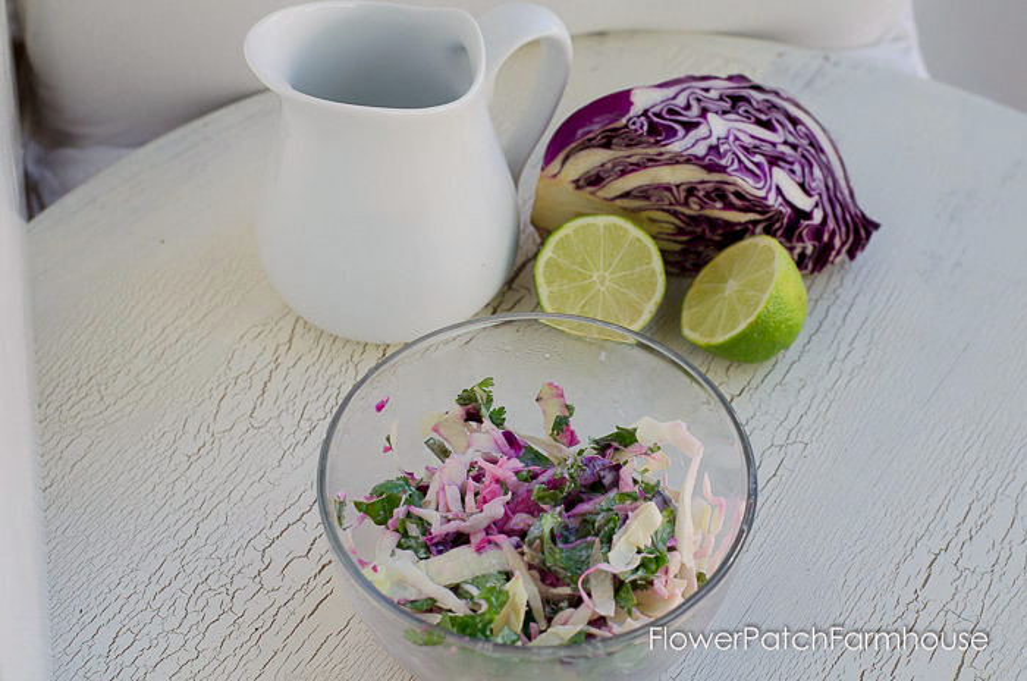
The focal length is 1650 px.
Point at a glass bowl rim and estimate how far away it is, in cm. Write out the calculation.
Position in the image: (506, 647)
Endpoints: (317, 485), (753, 515)
Size in the image = sqrt((753 - 317)^2 + (515 - 485)^2) = 437 px
True size: about 13.4 cm
Depth = focal length * true size / size in the image = 1650 * 13.4 / 437 = 50.6 cm
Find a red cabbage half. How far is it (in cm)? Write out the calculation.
Position in the image: (704, 172)
Endpoints: (546, 148), (878, 225)
Size in the image = sqrt((878 - 546)^2 + (225 - 148)^2) = 341 px
True size: about 13.9 cm
Depth = focal length * true size / size in the image = 1650 * 13.9 / 341 = 67.3 cm
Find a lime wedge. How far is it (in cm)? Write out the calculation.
Position in the image: (600, 273)
Endpoints: (536, 261), (665, 285)
Size in the image = sqrt((665 - 536)^2 + (285 - 261)^2) = 131 px
True size: about 5.3 cm
Depth = focal length * true size / size in the image = 1650 * 5.3 / 131 = 66.8 cm
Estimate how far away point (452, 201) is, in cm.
62.1
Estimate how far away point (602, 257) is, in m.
0.661
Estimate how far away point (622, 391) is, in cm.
61.1
